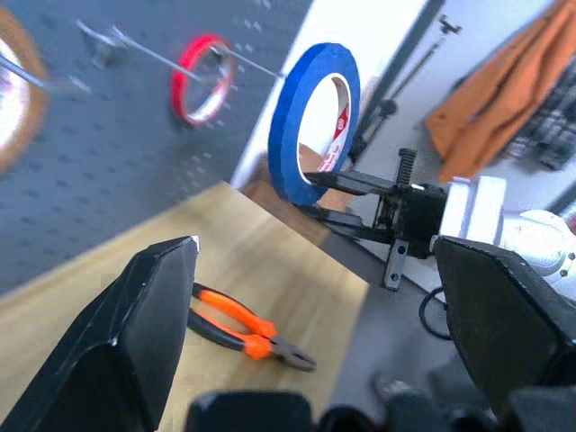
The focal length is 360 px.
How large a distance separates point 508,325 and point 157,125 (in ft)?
1.059

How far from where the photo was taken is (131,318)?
6.4cm

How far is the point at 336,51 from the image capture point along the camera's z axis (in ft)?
0.773

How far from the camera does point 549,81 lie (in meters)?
1.158

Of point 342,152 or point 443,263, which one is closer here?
point 443,263

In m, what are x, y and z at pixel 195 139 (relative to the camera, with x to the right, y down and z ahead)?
(-0.105, -0.090, 0.406)

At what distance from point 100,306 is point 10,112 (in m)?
0.185

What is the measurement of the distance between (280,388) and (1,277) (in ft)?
0.839

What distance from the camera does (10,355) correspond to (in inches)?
10.09

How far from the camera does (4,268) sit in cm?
26.8

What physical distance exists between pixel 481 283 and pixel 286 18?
1.382 ft

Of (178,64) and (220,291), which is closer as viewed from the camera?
(178,64)

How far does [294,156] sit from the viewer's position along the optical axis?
9.21 inches

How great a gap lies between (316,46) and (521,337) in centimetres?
20.5

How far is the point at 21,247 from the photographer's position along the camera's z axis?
26.9 cm

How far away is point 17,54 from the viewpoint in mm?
173

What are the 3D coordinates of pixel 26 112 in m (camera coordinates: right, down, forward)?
(-0.146, -0.059, 0.195)

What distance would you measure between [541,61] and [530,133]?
0.239 metres

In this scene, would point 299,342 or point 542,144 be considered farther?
point 542,144

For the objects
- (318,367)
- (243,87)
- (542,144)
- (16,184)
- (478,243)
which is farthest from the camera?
(542,144)

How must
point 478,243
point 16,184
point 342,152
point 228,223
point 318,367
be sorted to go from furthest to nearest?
point 228,223
point 318,367
point 342,152
point 16,184
point 478,243

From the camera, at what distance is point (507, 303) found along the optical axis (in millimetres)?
73

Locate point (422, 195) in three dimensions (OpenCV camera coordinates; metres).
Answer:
(0.092, -0.015, 0.241)
